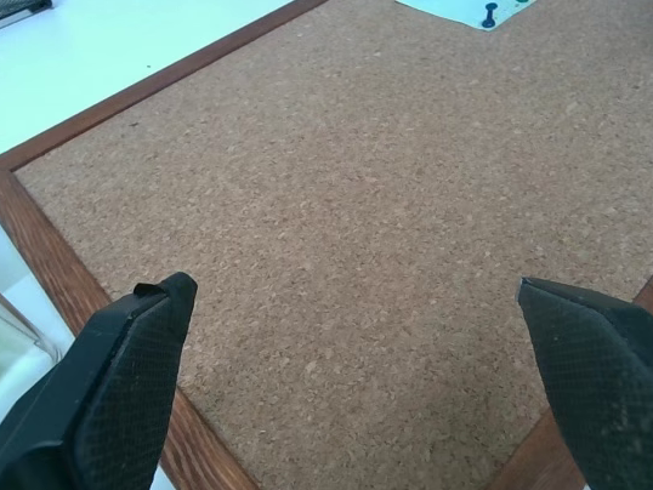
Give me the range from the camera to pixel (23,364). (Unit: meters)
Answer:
Approximately 0.177 meters
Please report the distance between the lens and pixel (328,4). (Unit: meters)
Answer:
Approximately 0.333 meters
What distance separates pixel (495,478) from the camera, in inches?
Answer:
Approximately 5.2 inches
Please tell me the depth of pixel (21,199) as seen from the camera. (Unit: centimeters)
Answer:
Approximately 23.0 centimeters
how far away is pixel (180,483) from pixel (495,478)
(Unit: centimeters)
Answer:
Approximately 9.0 centimeters
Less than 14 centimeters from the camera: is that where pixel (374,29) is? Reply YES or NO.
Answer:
NO
